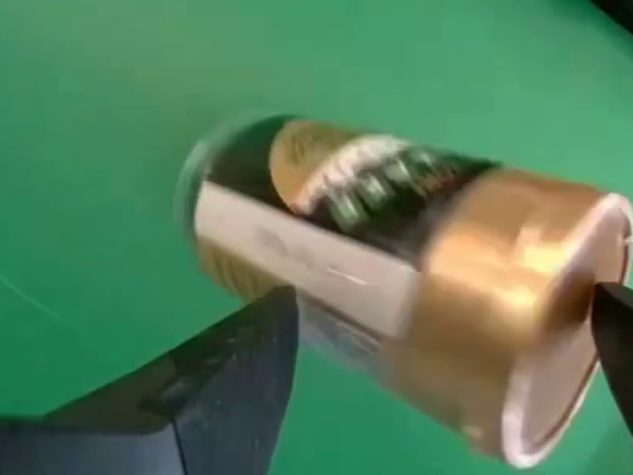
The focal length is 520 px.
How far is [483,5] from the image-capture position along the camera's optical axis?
185mm

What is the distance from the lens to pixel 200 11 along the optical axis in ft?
0.63

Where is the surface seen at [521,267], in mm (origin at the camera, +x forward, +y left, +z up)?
(88, -37, -5)

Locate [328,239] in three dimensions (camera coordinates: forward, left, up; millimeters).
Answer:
(111, -3, 0)

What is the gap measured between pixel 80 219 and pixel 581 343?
0.18 m

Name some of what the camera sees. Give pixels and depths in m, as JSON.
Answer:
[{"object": "gold-labelled spice jar", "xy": [408, 285], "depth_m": 0.099}]

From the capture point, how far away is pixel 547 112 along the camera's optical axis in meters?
0.19

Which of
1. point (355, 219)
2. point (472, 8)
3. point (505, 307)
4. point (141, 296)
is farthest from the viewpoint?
point (141, 296)

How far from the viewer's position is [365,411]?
0.691 ft

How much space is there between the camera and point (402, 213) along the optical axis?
105 mm

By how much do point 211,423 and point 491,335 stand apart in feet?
0.16

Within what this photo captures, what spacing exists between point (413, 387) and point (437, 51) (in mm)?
134

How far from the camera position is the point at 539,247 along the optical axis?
89 millimetres

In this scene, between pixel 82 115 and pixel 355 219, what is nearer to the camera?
pixel 355 219

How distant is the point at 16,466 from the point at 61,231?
0.18 metres

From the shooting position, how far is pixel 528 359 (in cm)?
8.8

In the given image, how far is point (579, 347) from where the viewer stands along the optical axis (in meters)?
0.10
